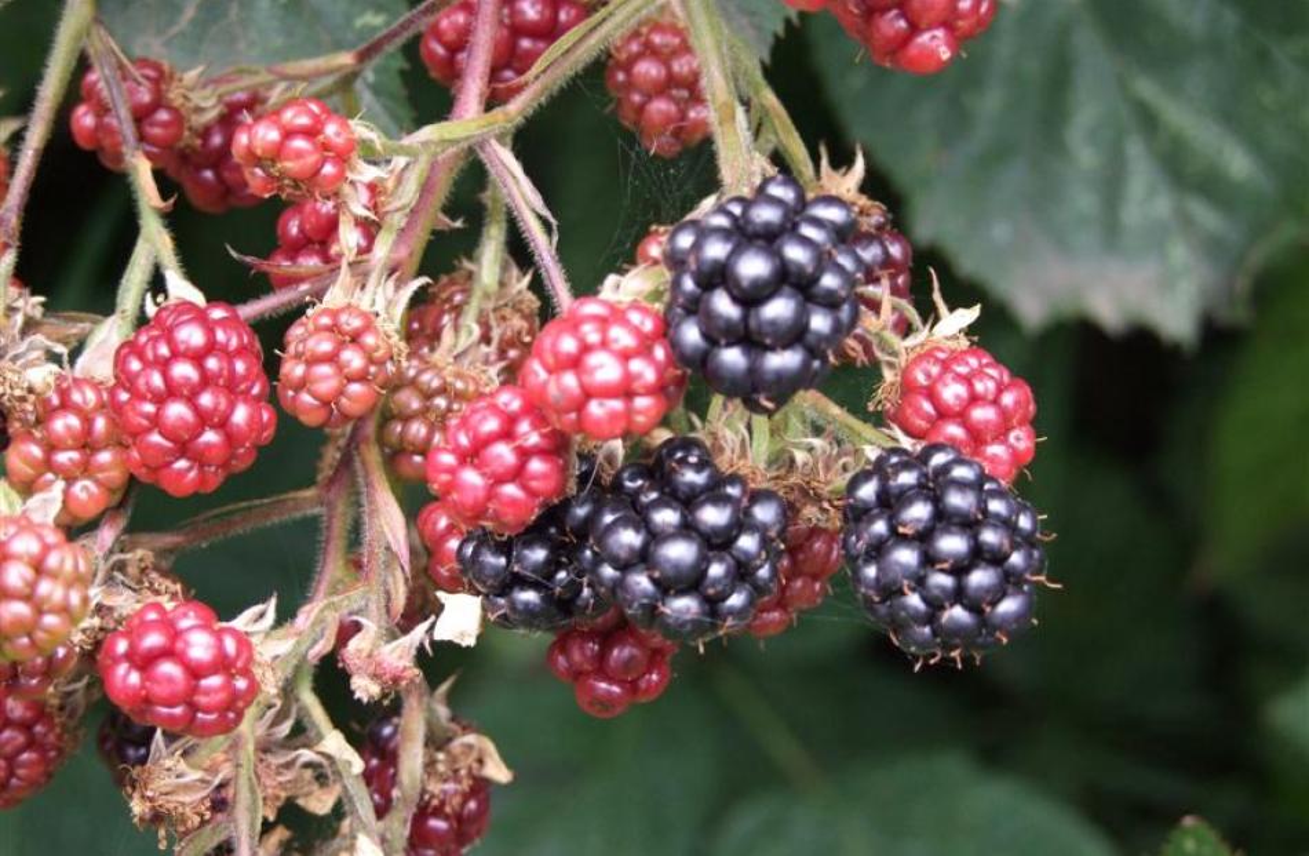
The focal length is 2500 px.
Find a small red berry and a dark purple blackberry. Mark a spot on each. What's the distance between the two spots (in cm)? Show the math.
Small red berry: at (192, 397), depth ≈ 23.6 cm
Dark purple blackberry: at (764, 291), depth ≈ 21.8 cm
Offset across the image ≈ 5.4 cm
Depth offset = 23.6 - 21.8 = 1.8 cm
Straight-line distance = sqrt(offset across the image^2 + depth offset^2) = sqrt(5.4^2 + 1.8^2) = 5.7 cm
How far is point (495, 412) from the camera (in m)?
0.23
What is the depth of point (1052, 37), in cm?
34.9
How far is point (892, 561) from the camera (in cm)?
22.7
